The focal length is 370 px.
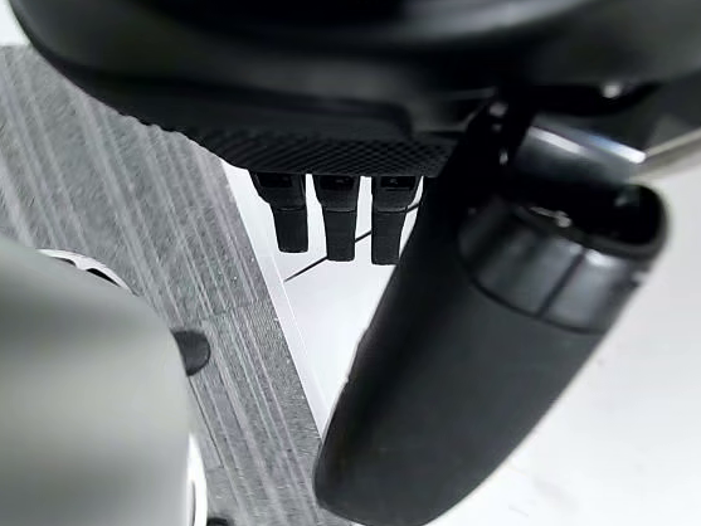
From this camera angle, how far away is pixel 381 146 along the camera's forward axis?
0.075m

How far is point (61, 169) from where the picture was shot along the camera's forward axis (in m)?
0.535

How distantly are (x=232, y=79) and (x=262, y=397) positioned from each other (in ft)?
1.950

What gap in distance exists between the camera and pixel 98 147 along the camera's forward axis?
556mm

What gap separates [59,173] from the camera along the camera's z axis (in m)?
0.533

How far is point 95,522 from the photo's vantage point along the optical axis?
10.6 centimetres

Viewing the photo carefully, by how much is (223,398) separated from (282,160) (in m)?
0.554

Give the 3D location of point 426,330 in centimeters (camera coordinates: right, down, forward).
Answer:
(1.0, 0.9, 4.8)

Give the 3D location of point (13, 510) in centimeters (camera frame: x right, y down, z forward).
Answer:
(-8.3, 6.1, 9.1)

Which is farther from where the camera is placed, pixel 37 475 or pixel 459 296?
pixel 37 475

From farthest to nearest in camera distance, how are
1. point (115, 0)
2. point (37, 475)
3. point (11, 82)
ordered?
point (11, 82) → point (37, 475) → point (115, 0)

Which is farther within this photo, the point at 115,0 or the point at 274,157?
the point at 274,157

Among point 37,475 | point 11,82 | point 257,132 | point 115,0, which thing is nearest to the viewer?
point 115,0

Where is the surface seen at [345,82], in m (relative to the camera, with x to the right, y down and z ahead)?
(-0.001, -0.021, 0.046)

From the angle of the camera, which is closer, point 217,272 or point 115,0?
point 115,0

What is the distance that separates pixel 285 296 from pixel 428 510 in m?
0.490

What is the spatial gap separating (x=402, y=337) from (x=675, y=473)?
15.9cm

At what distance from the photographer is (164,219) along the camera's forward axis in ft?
1.881

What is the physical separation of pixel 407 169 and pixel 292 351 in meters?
0.554

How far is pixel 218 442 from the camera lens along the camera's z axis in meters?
0.543

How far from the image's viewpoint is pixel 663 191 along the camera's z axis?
11.5cm

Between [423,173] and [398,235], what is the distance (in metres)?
0.064

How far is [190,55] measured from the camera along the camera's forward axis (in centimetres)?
4.5
